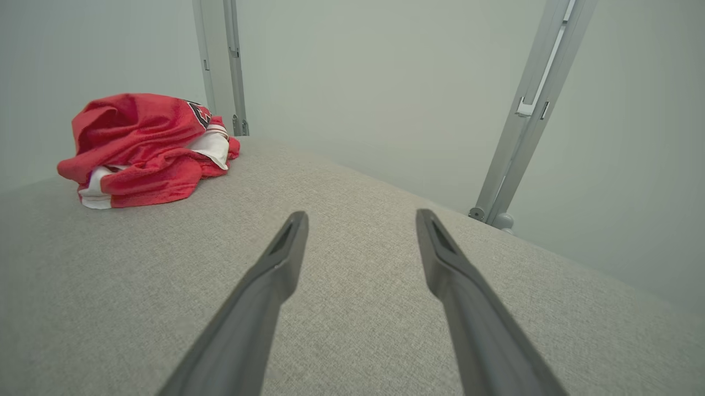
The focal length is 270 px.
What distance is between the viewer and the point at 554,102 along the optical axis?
51.9 centimetres

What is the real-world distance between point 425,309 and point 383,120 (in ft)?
1.963

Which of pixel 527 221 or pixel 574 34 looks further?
pixel 527 221

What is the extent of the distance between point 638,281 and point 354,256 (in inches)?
25.10

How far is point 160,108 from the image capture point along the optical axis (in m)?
0.345

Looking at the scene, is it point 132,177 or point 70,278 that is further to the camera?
point 132,177

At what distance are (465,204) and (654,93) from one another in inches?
15.40

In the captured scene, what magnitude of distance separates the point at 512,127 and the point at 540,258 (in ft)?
1.150

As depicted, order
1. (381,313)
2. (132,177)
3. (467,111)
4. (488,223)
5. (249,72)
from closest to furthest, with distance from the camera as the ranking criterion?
(381,313)
(132,177)
(467,111)
(488,223)
(249,72)

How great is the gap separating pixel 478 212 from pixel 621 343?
18.67 inches

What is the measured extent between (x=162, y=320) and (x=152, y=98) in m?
0.286

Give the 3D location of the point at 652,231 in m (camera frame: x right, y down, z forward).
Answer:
(0.565, 0.066, 0.485)

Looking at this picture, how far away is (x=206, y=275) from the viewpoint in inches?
9.61

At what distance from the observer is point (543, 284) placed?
27.4 centimetres

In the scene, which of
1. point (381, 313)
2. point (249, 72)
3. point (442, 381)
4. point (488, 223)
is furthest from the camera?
point (249, 72)

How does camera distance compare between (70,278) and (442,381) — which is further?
(70,278)

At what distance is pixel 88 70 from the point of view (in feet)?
2.280

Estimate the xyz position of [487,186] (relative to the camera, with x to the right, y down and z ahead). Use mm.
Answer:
(321, -24, 642)

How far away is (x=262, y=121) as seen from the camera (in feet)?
3.477

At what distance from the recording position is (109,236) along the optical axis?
28.2 cm

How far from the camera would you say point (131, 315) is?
0.208 meters

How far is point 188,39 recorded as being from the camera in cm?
83.6

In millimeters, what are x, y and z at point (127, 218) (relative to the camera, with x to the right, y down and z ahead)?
(-262, 25, 310)
